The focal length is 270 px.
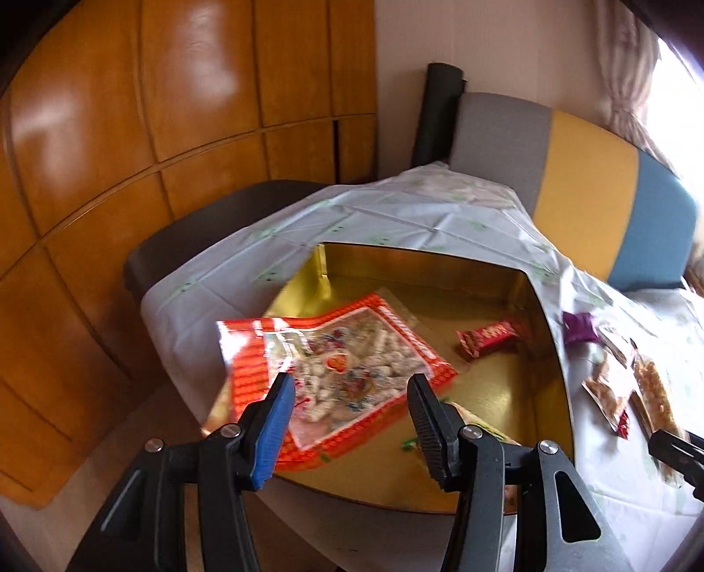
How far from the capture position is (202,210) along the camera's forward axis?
62.9 centimetres

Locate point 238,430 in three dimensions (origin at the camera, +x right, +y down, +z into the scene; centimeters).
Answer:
(-3.5, 3.8, 7.3)

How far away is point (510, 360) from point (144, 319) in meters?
0.53

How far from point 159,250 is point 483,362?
64.0cm

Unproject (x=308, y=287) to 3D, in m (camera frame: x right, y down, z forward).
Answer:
(-0.051, -0.025, 0.335)

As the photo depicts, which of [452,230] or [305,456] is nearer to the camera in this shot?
[305,456]

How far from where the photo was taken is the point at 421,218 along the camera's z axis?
49.8 cm

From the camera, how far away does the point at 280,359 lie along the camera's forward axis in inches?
9.60

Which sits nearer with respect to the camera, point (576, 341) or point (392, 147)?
point (576, 341)

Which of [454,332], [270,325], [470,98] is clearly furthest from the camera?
[470,98]

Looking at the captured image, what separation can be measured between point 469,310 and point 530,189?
0.79 m

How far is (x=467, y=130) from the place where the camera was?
2.650ft

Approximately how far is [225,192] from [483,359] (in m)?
0.85

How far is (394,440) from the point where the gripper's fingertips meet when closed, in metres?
0.12

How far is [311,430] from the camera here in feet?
0.68

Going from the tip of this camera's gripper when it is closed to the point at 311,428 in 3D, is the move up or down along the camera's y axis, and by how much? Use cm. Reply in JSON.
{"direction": "down", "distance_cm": 6.5}

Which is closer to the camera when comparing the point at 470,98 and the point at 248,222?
the point at 248,222

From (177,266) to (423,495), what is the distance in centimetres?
51.4

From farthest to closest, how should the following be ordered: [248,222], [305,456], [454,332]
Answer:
[248,222], [454,332], [305,456]

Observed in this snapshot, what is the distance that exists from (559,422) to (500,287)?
0.649ft

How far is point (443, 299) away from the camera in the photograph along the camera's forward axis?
0.33 meters

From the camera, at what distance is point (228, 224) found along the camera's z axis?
21.36 inches

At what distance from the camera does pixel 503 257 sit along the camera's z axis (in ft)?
1.32

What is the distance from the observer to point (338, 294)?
0.35m

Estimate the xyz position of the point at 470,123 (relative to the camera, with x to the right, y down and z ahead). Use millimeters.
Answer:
(465, -709, 786)

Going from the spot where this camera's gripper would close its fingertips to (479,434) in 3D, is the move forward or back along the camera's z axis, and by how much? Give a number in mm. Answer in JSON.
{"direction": "back", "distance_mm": 61}

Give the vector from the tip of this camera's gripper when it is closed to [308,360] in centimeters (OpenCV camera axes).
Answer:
(-3.9, 1.6, 12.5)
